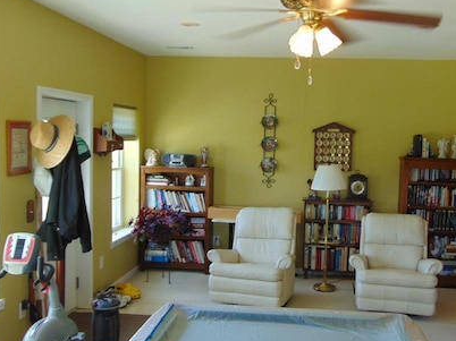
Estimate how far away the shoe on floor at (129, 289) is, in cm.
553.9
